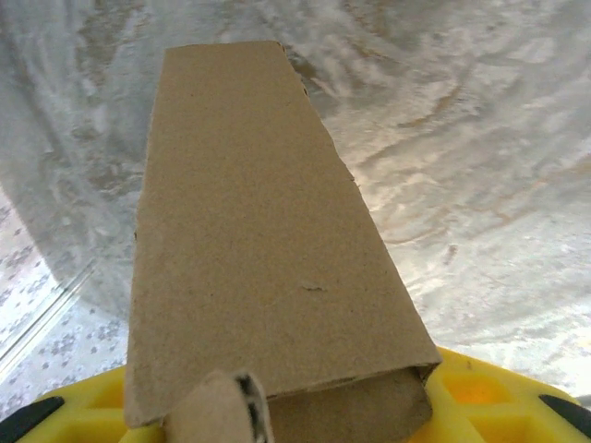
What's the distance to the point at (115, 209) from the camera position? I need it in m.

0.421 m.

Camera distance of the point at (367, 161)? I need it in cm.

23.7 cm.

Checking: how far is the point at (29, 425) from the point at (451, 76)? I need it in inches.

8.0 in.

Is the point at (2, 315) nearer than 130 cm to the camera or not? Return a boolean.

True

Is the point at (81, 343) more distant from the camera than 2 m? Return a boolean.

False

